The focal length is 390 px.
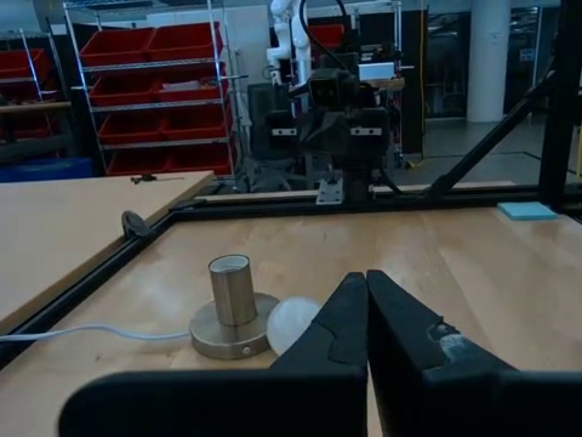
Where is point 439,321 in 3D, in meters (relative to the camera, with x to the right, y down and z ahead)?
(0.029, 0.020, 0.073)

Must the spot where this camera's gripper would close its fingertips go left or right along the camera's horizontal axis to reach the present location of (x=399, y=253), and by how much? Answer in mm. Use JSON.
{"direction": "right", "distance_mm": 140}

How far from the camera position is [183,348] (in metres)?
0.402

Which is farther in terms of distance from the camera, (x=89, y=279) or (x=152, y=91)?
(x=152, y=91)

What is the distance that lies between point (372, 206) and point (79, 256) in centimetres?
51.0

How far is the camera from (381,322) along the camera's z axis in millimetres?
79

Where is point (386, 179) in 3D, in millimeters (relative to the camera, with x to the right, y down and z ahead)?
(190, -78, 765)

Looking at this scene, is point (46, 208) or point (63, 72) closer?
point (46, 208)

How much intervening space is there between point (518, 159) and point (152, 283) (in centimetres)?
447.6

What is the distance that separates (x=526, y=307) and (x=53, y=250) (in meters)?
0.723

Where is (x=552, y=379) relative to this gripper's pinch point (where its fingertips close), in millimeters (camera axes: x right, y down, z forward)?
(3, -5, -74)

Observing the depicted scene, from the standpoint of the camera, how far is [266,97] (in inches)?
147.96

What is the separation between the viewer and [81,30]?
154.32 inches

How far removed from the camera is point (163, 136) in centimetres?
374.5

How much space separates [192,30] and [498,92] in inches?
163.87

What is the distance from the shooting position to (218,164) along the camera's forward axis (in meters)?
3.785

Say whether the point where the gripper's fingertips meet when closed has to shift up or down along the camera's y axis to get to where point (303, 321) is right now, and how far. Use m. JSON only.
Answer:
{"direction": "down", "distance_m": 0.073}

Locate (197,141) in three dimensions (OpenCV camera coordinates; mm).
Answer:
(-842, -700, 3678)

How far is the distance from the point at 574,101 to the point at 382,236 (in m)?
0.408

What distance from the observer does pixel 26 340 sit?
1.385 ft

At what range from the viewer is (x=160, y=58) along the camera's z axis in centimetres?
358.9

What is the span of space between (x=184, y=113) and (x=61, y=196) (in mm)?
2833

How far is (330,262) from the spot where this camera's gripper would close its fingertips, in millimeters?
456

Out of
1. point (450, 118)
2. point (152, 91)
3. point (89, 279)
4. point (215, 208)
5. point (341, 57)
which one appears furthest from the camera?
point (450, 118)

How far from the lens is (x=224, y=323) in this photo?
40.4 cm

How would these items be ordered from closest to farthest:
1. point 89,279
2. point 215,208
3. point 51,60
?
1. point 89,279
2. point 215,208
3. point 51,60

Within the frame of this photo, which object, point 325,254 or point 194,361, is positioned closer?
point 194,361
